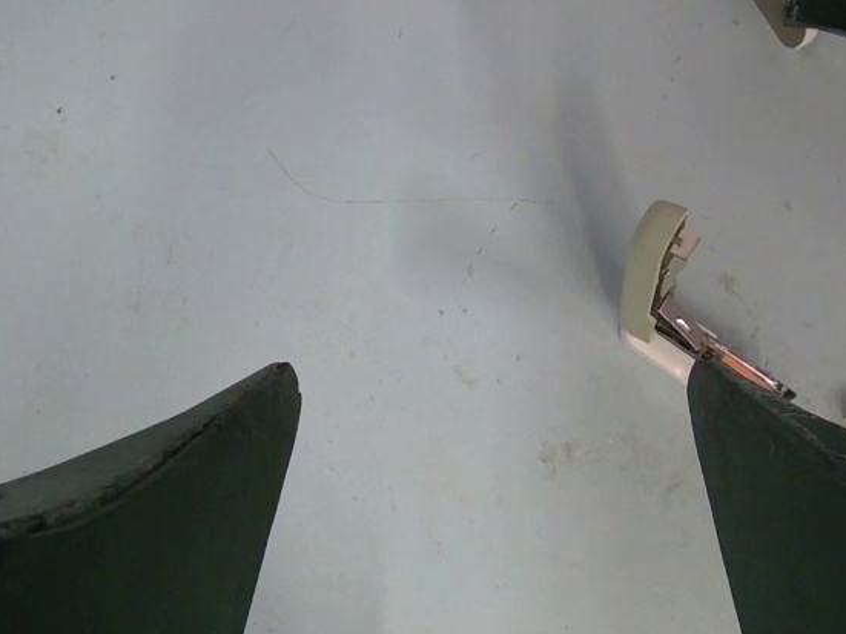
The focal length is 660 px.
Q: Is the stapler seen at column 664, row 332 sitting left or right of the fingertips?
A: right
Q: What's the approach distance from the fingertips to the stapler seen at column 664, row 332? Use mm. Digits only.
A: 125
